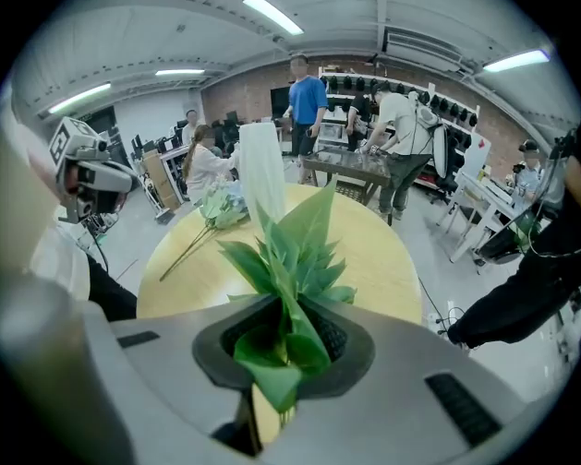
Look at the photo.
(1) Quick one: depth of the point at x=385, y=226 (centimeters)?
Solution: 32.4 cm.
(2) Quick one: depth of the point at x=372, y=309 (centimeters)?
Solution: 18.8 cm.
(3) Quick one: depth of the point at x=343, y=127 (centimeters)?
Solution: 218.2 cm.
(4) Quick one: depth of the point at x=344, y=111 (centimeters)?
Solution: 196.9 cm.
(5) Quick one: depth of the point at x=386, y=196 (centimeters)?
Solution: 122.7 cm.
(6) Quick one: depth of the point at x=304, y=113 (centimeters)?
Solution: 122.2 cm.
